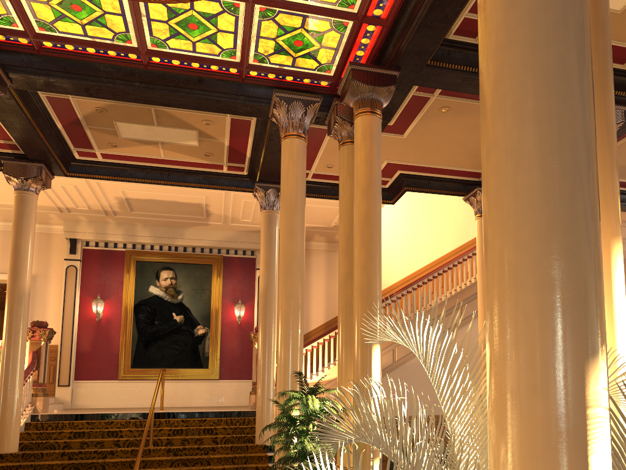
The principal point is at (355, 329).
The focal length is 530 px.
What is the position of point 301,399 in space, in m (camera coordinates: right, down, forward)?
(-0.58, 0.77, 5.86)

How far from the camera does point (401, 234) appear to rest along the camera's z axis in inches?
654

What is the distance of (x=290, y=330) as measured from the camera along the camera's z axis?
6.94 m

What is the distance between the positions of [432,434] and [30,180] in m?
9.85

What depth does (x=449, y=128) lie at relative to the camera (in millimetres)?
8807

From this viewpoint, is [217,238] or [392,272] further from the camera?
[392,272]

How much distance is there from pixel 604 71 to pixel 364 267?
157 inches

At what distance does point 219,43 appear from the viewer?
21.6 ft

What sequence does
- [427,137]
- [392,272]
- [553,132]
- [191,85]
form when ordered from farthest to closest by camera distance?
1. [392,272]
2. [427,137]
3. [191,85]
4. [553,132]

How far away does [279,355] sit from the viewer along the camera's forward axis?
6957 millimetres

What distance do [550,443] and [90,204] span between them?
13.4m

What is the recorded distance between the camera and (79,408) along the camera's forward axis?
44.3 ft

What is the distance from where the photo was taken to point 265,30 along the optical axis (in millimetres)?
6369

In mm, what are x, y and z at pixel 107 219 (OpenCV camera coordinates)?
(-6348, -2817, 13577)

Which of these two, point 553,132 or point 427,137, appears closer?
point 553,132

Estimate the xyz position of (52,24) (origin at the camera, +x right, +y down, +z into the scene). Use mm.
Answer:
(-3597, -3571, 6229)

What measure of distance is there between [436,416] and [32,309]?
10640 millimetres

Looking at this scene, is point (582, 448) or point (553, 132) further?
point (553, 132)

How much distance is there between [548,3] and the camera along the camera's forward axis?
1586 millimetres

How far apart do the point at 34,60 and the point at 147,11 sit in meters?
1.83

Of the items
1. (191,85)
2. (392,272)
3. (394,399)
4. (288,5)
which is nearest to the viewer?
(288,5)

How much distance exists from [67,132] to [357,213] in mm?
5640

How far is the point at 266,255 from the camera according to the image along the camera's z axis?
1021cm
